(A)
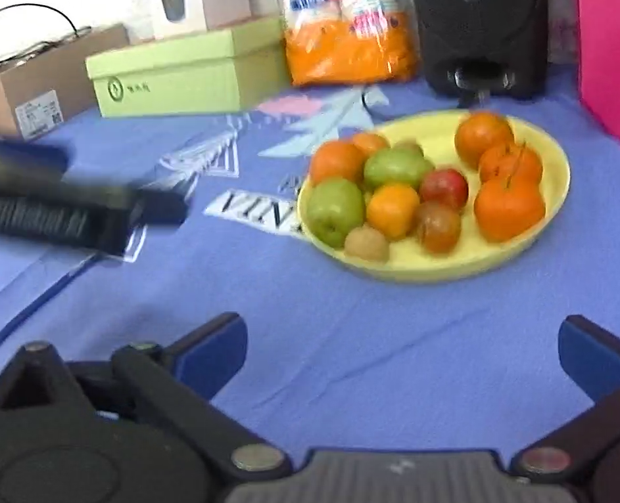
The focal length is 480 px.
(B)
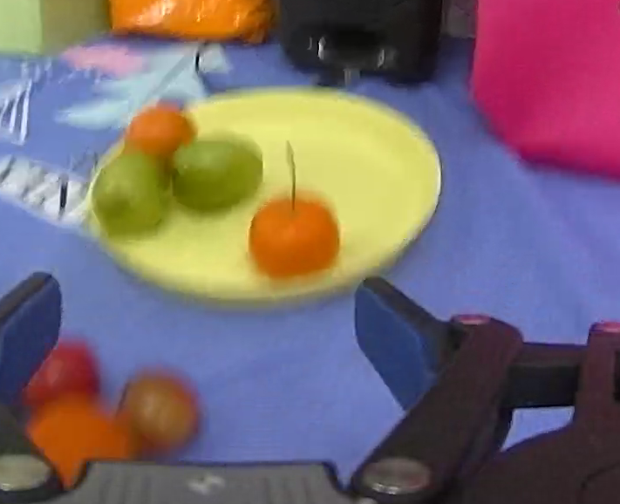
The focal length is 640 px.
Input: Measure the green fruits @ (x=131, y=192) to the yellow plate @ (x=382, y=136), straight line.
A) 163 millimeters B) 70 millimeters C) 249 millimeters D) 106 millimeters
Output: A)
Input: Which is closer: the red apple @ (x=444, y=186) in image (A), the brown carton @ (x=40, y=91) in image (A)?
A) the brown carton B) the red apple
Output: B)
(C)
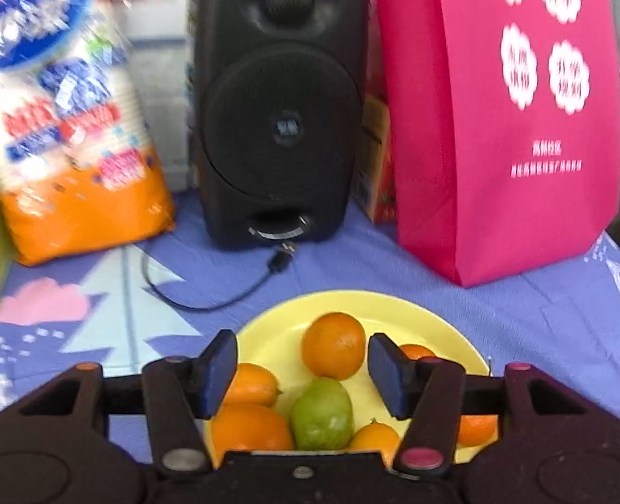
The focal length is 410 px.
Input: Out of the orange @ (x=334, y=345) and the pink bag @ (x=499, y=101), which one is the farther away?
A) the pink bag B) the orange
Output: A)
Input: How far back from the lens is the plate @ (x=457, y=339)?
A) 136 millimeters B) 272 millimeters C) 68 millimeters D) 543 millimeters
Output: B)
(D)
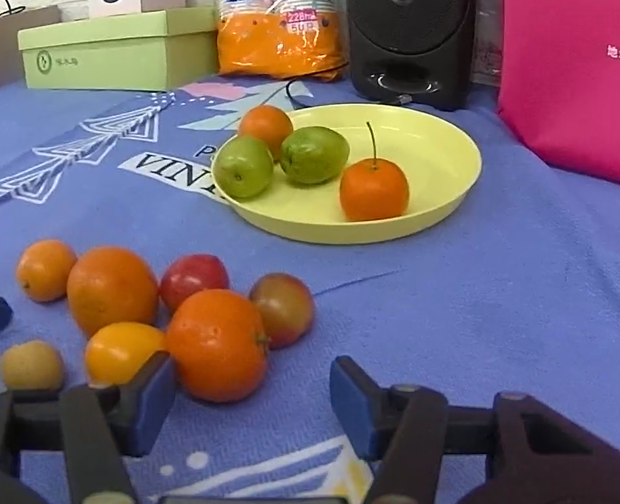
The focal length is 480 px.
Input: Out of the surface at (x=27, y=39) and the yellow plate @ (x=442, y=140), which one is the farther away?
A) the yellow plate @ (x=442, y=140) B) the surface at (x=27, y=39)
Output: B)
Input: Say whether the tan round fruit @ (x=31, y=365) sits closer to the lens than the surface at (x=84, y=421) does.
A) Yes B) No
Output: B)
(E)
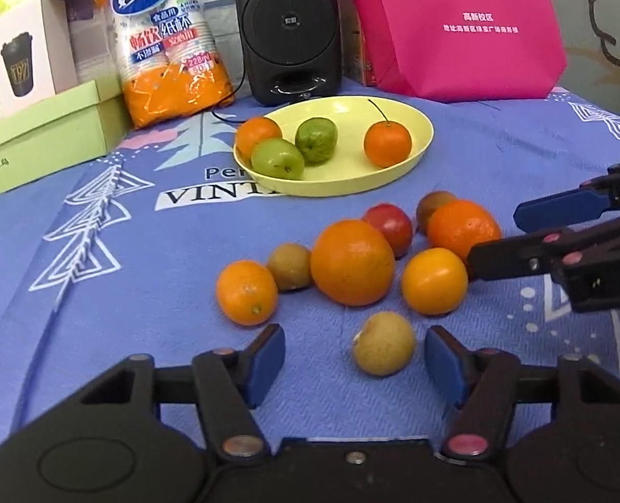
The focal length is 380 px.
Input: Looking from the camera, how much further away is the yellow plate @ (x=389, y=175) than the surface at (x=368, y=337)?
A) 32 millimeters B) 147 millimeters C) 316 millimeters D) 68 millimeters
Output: B)
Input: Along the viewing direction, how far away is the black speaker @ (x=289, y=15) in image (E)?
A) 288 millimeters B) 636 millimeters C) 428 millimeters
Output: C)
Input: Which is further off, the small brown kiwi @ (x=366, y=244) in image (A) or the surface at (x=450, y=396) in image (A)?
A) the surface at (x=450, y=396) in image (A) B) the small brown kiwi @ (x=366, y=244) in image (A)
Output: B)
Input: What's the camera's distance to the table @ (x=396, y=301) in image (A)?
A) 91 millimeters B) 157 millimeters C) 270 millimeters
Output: C)
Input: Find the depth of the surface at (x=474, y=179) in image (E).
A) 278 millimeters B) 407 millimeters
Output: A)
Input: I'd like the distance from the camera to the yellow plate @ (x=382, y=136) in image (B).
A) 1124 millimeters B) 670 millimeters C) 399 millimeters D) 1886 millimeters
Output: C)
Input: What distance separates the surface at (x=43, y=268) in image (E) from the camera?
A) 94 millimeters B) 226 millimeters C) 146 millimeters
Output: B)
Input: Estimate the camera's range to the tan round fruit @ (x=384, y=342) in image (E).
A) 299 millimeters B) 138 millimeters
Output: B)
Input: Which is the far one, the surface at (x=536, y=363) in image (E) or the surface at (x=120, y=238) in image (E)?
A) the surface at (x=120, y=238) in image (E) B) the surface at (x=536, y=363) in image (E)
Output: A)
